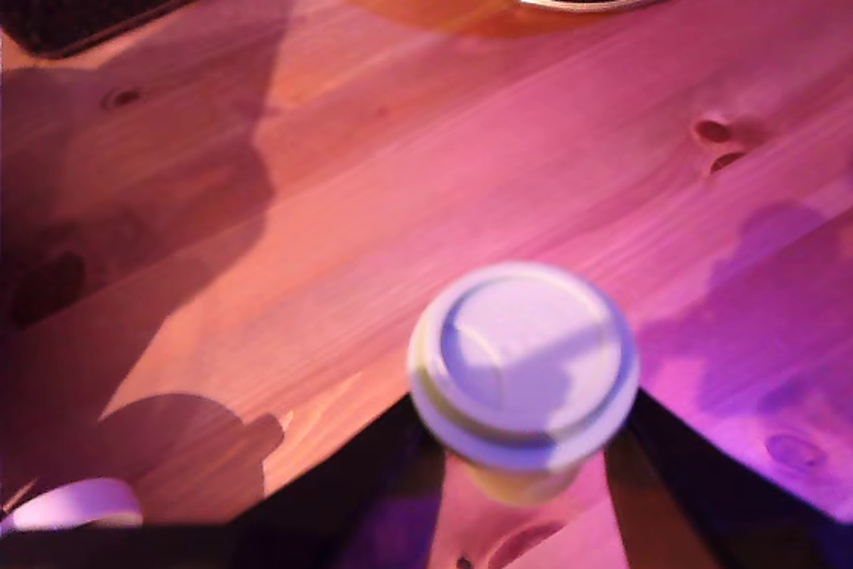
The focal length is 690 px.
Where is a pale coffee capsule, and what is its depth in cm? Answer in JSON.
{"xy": [524, 371], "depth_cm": 9.4}
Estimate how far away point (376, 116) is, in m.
0.352
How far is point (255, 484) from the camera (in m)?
0.275
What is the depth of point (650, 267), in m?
0.311
